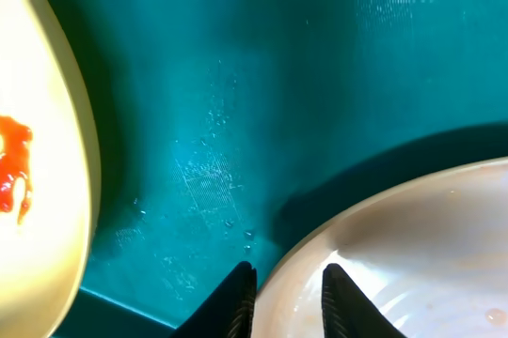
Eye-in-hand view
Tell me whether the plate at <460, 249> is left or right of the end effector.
Right.
